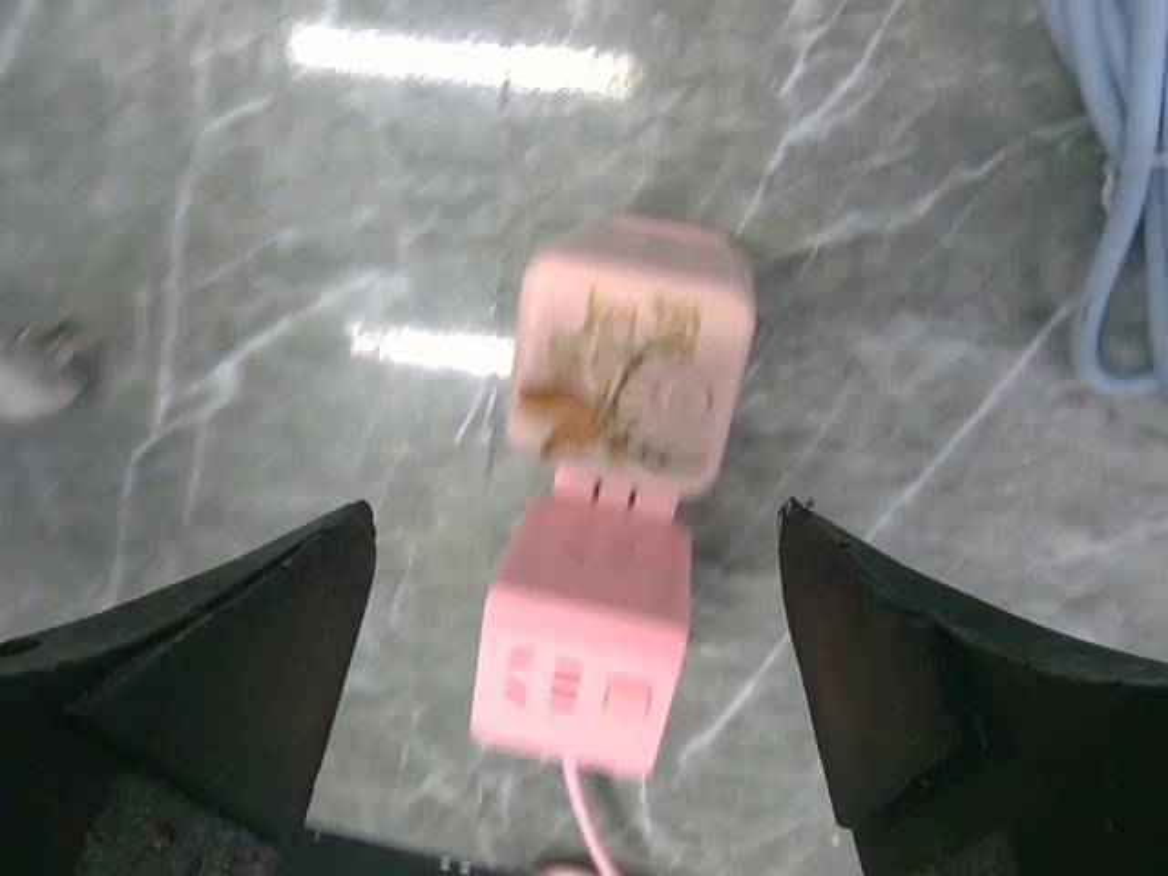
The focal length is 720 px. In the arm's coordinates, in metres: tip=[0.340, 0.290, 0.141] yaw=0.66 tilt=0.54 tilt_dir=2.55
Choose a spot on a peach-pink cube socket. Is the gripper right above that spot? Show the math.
Peach-pink cube socket: at (586, 615)
Spot straight below the gripper: (605, 455)
Error right in the image ≈ -0.005 m
Error up in the image ≈ -0.047 m
Image right, in the arm's axes = (cos(yaw), sin(yaw)) = (cos(0.66), sin(0.66)) = (0.790, 0.613)
Image up, in the arm's axes = (-sin(yaw), cos(yaw)) = (-0.613, 0.790)
Move = error right × image right + error up × image up = -0.005 × (0.790, 0.613) + (-0.047) × (-0.613, 0.790) = (0.025, -0.040) m
Target = tip + move = (0.340, 0.290) + (0.025, -0.040) = (0.365, 0.250) m
Length of the move = √(0.025² + (-0.040)²) = 0.047 m
Lined up (within 0.02 m)? 0.047 ≥ 0.02, so no
